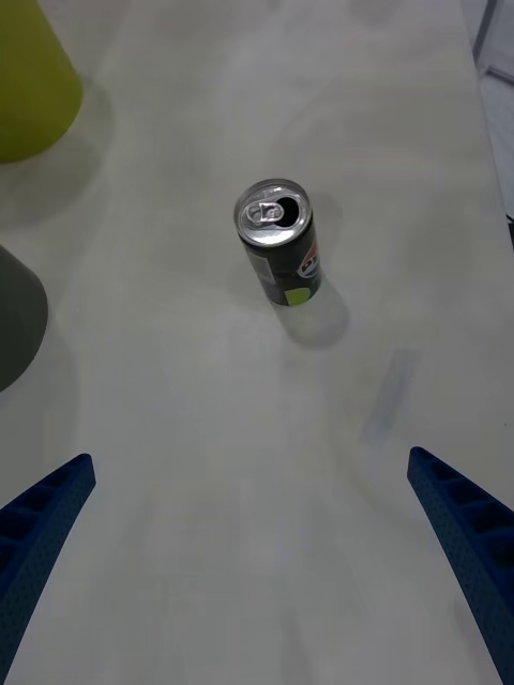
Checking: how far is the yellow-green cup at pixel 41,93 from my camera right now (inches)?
The z-distance from the camera to the yellow-green cup at pixel 41,93 is 17.4 inches.
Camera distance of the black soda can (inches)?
From the lens, the black soda can is about 10.7 inches away.
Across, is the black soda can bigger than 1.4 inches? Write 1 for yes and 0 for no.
1
